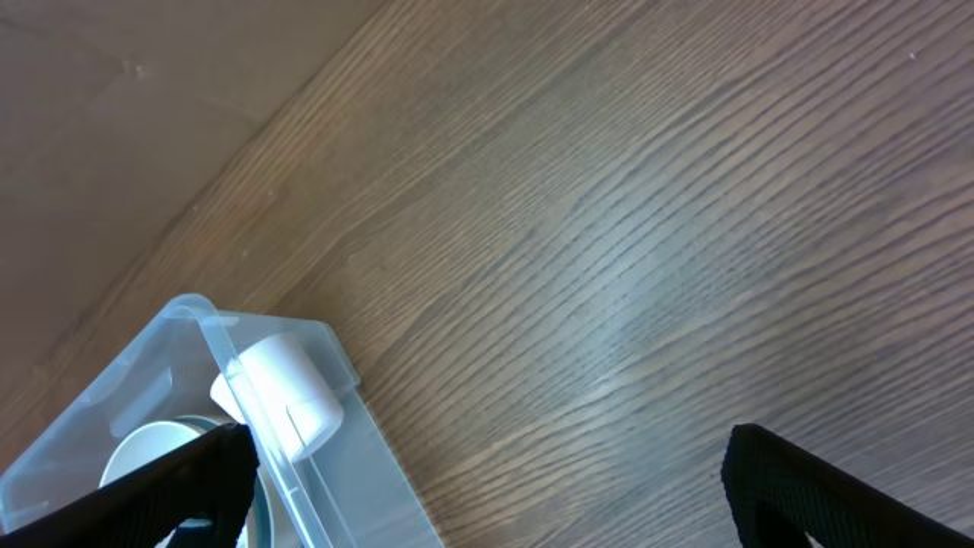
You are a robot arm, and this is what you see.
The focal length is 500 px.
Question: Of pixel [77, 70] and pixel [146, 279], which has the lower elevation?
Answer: pixel [146, 279]

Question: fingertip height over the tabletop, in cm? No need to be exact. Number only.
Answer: 27

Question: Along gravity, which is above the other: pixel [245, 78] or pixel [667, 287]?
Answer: pixel [245, 78]

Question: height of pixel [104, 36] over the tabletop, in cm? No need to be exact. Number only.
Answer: 15

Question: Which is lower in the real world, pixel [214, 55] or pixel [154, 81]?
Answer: pixel [214, 55]

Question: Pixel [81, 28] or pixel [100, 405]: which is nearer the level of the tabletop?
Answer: pixel [100, 405]

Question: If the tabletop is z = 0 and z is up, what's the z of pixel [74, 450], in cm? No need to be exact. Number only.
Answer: 11

